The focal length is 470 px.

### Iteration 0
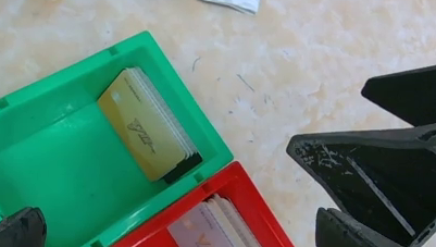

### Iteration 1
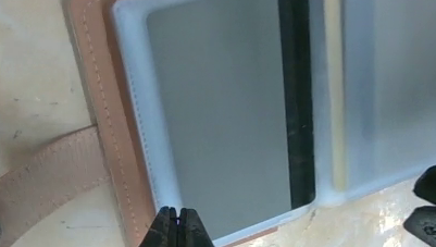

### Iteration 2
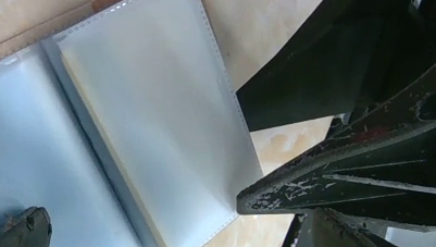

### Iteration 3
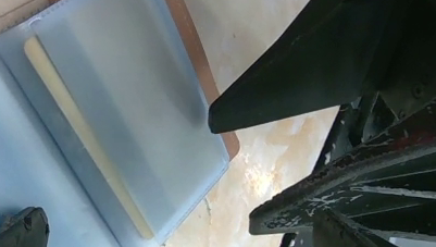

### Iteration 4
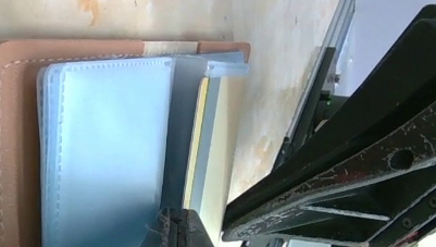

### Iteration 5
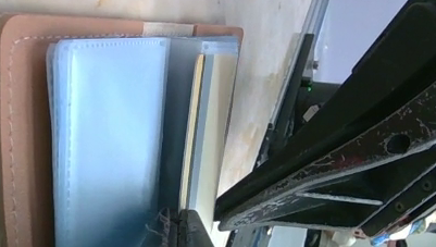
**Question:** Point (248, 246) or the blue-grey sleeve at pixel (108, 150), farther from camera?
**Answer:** point (248, 246)

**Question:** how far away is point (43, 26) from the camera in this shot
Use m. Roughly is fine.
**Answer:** 0.09

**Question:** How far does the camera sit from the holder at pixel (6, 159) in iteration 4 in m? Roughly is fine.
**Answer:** 0.09

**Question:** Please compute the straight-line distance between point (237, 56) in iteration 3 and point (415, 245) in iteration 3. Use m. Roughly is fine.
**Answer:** 0.29

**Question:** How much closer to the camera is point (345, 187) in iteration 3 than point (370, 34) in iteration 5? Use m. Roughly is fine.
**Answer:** 0.61

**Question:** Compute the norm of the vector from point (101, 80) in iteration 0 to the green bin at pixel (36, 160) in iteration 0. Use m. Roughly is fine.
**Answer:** 0.08

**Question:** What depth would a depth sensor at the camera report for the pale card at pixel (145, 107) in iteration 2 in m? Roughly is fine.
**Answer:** 0.17

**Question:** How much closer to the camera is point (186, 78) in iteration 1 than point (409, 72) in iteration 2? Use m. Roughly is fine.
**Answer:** 0.05

